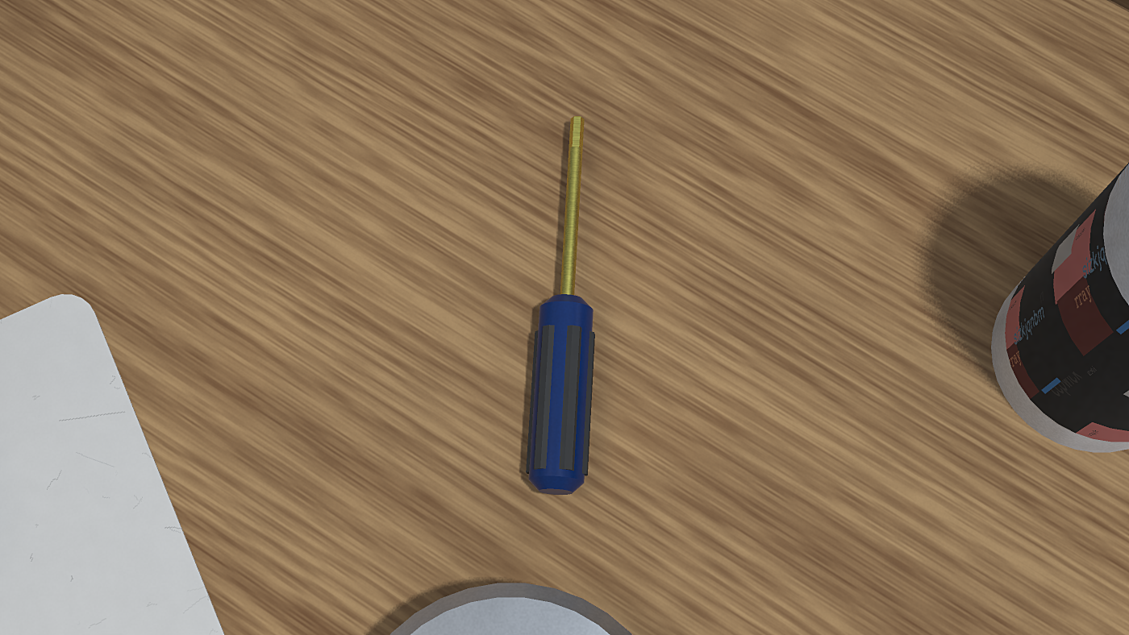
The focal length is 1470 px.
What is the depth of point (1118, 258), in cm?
32.0
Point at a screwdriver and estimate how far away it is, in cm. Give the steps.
Pixel: (563, 362)
Edge pixels: (555, 494), (579, 116)
Size in the image = sqrt((579 - 555)**2 + (494 - 116)**2) = 379 px
Physical size ~ 11.2 cm
Depth = focal length * physical size / size in the image = 1470 * 11.2 / 379 = 43.4 cm
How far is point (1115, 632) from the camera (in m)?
0.40
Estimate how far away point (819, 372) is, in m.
0.42
